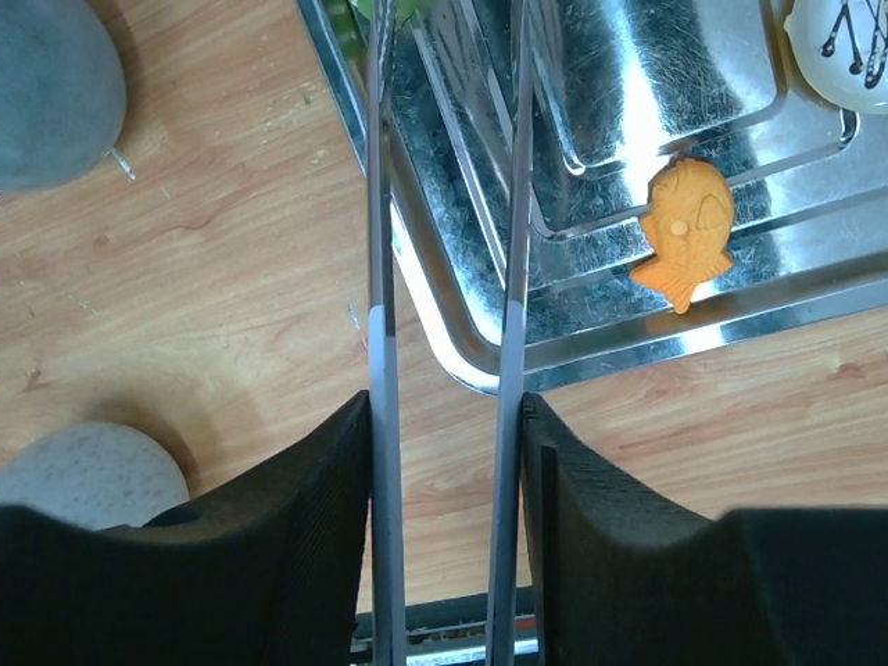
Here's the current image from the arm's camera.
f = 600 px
> With x counting up from the image's left edge, would assigning the orange fish pastry's x to the white donut by mistake give an x that is too small or too large?
A: too large
B: too small
B
> Turn the photo upside down with a half-turn. Is the orange fish pastry then to the right or left of the white donut?
A: left
B: right
B
> Zoomed in at the top of this image and scrolling down, which of the orange fish pastry or the white donut comes into view first?
A: the orange fish pastry
B: the white donut
B
> A scan reads the image's pixels row by row starting from the top. Which does it reach first, the white donut or the orange fish pastry?
A: the white donut
B: the orange fish pastry
A
